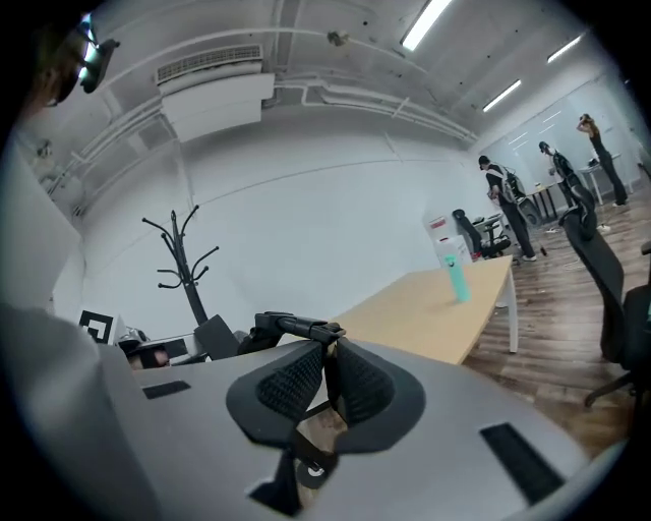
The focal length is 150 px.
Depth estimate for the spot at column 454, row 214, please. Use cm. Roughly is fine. 230 cm
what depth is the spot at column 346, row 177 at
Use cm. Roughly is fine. 180 cm
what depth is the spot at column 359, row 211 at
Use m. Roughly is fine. 1.73 m
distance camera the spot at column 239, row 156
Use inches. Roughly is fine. 59 in
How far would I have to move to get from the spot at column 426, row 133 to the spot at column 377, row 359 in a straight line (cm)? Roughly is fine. 497 cm
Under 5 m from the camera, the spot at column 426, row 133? yes
